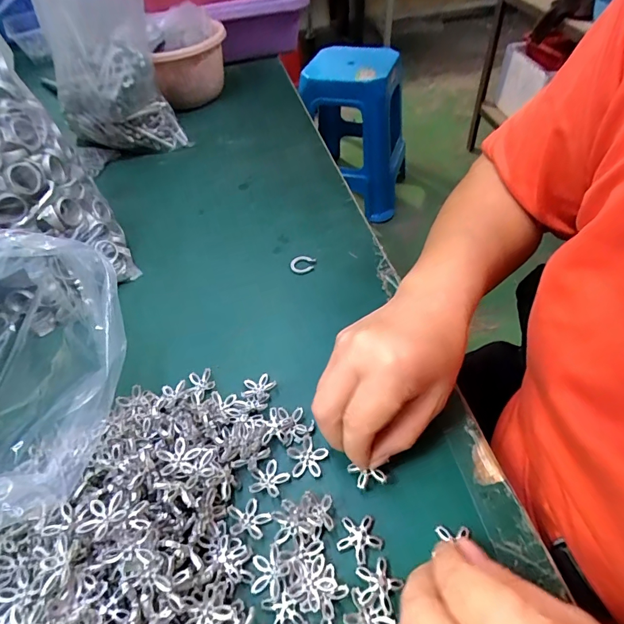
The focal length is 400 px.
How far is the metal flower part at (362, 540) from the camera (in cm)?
23.5
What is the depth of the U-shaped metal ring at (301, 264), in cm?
38.6
